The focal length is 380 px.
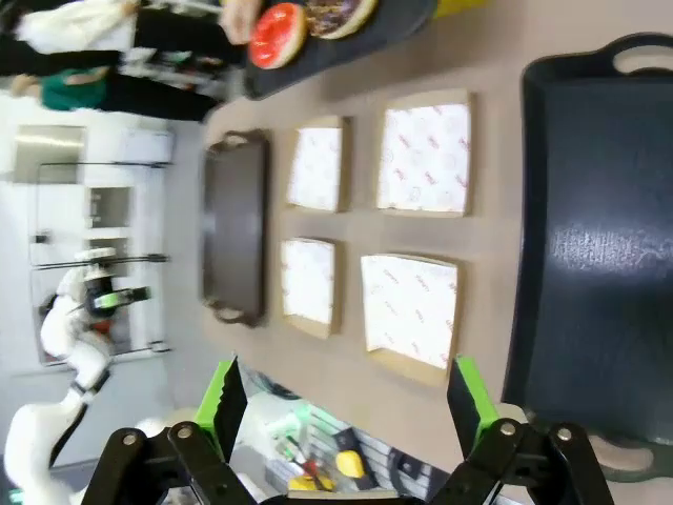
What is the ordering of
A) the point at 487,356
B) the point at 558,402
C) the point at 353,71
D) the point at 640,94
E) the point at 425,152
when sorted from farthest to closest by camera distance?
1. the point at 353,71
2. the point at 425,152
3. the point at 487,356
4. the point at 558,402
5. the point at 640,94

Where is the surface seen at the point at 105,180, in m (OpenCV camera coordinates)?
(-2.393, -0.827, 3.380)

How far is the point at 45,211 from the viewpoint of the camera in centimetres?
298.2

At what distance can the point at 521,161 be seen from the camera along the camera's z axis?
14.10 inches

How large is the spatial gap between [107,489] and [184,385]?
13.803 feet

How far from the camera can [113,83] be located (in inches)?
80.51

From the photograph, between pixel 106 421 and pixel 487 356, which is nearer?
pixel 487 356

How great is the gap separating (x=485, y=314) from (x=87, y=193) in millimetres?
4017

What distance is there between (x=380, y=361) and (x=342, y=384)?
0.361 ft

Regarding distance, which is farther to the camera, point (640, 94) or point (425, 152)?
point (425, 152)

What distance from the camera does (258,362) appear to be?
76.5 cm

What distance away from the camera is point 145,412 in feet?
12.695

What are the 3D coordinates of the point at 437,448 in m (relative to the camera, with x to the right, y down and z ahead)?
(0.133, 0.249, 0.452)

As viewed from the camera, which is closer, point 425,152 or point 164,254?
point 425,152

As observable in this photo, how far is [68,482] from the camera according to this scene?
275.8 centimetres

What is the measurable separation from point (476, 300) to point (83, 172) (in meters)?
4.015

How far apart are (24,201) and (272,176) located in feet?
11.929

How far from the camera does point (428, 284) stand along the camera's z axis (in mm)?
451

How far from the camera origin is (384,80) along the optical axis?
48.6cm

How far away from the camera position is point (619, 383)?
284 millimetres

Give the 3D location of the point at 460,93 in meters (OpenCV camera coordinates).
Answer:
(0.143, -0.196, 0.402)

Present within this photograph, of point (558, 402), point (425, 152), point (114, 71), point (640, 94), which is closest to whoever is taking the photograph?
point (640, 94)

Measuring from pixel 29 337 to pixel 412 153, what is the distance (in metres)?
4.200
